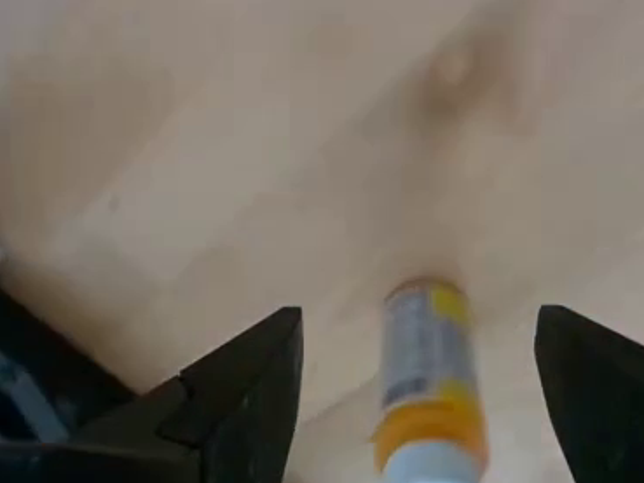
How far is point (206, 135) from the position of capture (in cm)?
20.9

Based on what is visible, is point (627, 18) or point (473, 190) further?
point (473, 190)

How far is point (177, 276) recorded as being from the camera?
0.789 feet

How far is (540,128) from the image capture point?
192 mm

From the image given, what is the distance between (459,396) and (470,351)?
3.0 centimetres

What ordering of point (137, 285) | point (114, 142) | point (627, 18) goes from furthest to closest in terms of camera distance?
point (137, 285)
point (114, 142)
point (627, 18)

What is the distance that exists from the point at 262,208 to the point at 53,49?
9.2 centimetres

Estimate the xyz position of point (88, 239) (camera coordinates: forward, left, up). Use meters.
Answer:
(0.237, 0.096, 0.001)

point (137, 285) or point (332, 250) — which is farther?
point (137, 285)

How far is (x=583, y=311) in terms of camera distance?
224mm

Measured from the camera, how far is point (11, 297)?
0.835ft

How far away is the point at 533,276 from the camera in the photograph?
0.721ft

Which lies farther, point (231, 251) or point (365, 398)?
point (365, 398)

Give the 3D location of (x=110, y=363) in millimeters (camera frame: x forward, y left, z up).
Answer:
(267, 97, -57)

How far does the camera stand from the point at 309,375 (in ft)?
0.841

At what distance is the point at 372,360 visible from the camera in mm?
248

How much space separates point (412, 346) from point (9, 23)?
179 millimetres

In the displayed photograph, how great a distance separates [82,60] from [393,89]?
0.360 ft

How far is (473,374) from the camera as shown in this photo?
0.623 feet

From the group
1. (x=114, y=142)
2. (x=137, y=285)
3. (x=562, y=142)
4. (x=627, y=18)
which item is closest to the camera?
(x=627, y=18)

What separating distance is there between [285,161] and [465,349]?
0.309 feet

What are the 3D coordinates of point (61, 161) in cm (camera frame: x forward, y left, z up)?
(22.2, 10.0, 3.1)

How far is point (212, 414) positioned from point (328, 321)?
0.550ft
